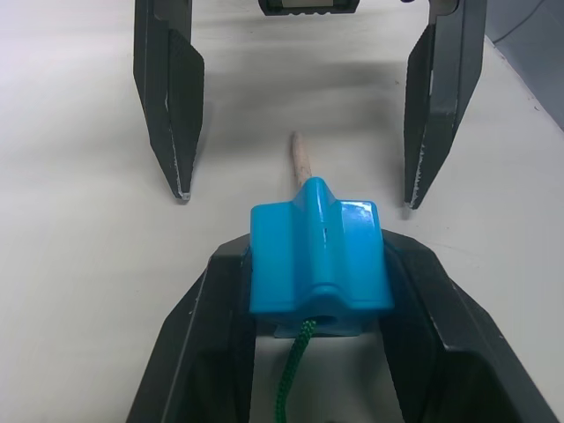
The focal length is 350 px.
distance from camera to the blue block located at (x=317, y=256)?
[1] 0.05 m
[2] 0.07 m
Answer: 2
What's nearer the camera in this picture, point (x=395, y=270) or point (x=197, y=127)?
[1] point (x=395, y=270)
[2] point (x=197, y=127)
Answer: 1
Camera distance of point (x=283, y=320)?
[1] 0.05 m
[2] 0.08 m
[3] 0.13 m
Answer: 2
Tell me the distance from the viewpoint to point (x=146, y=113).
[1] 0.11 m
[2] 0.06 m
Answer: 1
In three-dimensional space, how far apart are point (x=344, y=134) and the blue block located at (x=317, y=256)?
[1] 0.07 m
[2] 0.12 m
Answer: 1
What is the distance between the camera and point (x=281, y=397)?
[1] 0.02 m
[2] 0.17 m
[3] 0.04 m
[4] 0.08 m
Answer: 4
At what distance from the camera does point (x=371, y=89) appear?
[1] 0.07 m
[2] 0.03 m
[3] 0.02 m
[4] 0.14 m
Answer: 4
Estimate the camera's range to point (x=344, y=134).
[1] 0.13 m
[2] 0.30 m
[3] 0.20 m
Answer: 1
